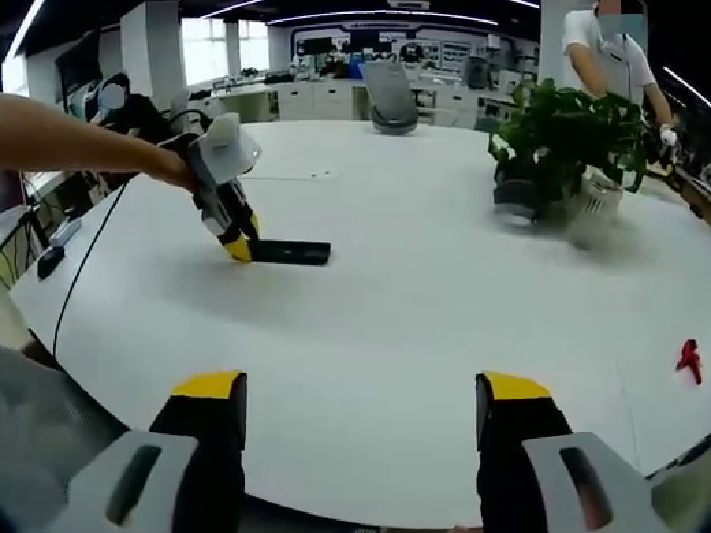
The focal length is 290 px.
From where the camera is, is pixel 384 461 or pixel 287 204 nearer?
pixel 384 461

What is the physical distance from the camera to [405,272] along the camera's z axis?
38.2 centimetres

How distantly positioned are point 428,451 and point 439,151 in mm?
756

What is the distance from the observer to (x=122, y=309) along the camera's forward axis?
1.055 ft

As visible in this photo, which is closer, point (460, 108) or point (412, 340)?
point (412, 340)

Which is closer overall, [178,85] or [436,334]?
[436,334]

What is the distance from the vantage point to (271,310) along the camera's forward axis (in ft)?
1.097

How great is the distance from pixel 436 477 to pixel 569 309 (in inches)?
11.19

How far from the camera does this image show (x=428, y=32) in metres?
2.987

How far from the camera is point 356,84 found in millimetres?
1955

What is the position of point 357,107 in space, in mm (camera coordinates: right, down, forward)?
(12, -1295, 2103)

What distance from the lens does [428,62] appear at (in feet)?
10.280

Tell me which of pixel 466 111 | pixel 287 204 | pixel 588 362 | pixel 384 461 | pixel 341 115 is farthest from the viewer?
pixel 341 115

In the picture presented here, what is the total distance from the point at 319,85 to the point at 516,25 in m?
3.214

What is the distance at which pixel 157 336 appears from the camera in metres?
0.294

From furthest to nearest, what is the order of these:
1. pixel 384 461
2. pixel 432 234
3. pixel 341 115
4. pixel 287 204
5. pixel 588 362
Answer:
pixel 341 115
pixel 287 204
pixel 432 234
pixel 588 362
pixel 384 461

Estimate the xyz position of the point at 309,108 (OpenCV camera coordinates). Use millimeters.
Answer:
(-388, -1303, 2120)

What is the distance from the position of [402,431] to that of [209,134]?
1.155ft

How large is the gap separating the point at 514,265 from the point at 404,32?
422.9cm

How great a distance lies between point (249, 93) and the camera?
7.537ft

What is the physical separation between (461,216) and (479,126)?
188.4 cm

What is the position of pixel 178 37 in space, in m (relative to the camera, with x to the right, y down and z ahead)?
(-1.942, -2.408, 1.909)

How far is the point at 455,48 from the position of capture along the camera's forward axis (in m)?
3.065
